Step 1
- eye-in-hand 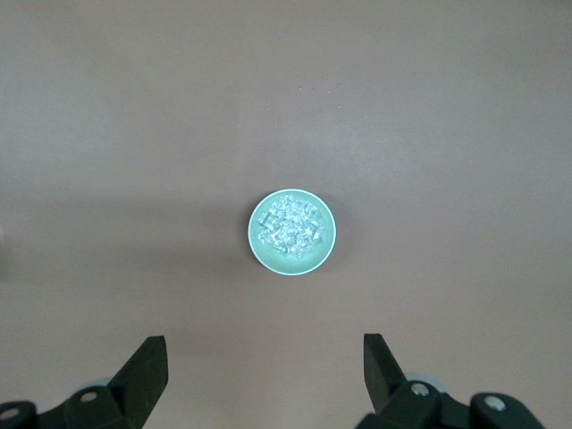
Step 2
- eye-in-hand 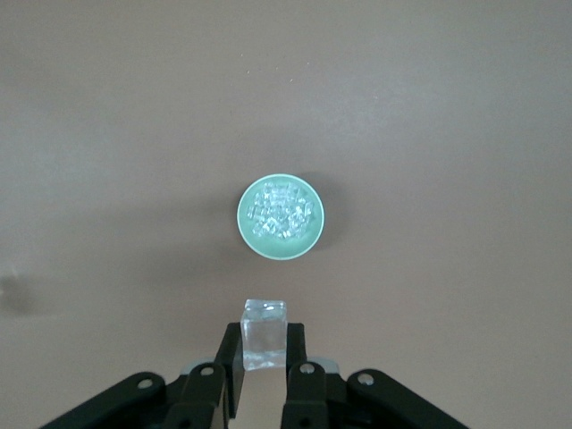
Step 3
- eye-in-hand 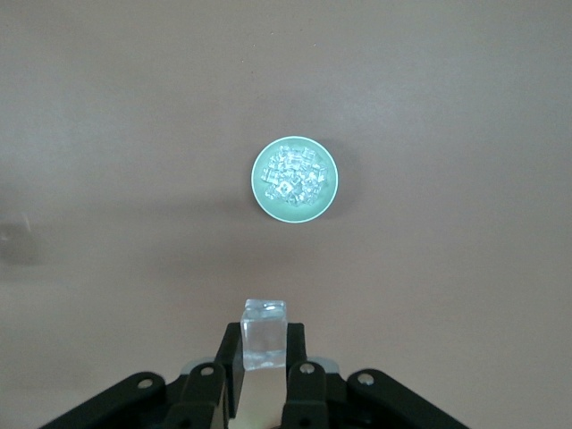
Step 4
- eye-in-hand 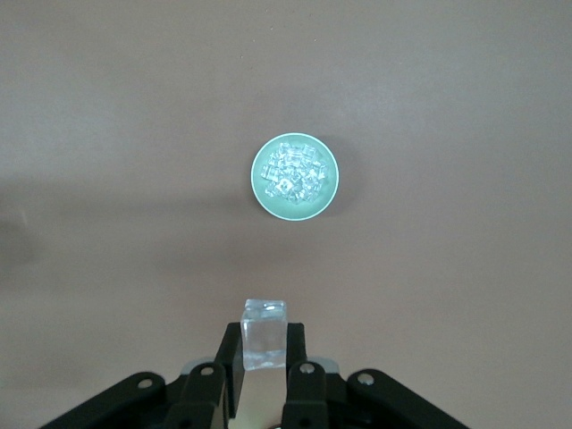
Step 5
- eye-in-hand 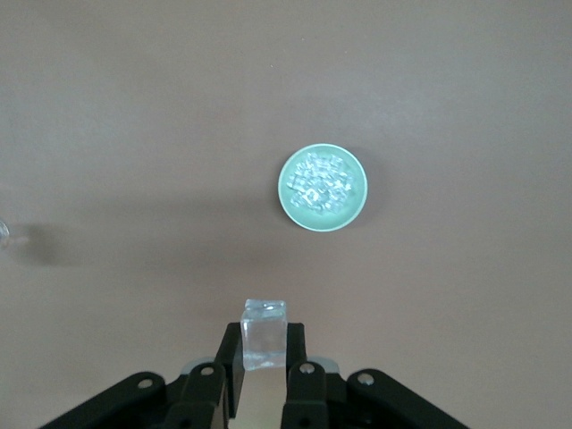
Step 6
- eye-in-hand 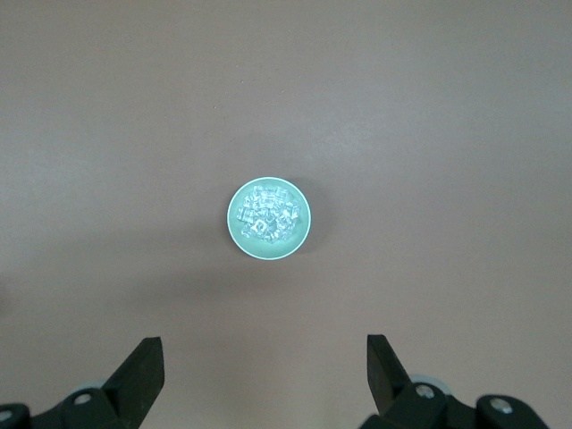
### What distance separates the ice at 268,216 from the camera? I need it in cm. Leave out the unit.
59.4

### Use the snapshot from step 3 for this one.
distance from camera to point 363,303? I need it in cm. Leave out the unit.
62.6

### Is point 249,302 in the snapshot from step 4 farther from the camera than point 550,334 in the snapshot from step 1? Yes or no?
No.

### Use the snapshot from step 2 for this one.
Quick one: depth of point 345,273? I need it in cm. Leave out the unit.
60.0

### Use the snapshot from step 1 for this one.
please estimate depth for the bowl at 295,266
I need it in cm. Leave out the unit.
56.9

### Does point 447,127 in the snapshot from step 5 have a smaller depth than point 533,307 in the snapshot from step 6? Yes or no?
Yes.

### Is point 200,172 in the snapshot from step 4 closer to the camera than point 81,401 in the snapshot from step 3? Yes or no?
Yes.

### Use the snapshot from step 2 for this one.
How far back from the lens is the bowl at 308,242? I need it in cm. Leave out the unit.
56.8

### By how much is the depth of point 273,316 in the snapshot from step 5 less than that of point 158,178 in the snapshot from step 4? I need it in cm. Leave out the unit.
44.9

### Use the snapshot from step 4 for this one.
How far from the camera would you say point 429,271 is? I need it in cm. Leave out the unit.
59.8

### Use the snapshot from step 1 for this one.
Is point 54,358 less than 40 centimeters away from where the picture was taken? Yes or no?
No.

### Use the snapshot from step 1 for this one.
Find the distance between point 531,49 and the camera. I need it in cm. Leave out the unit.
54.8

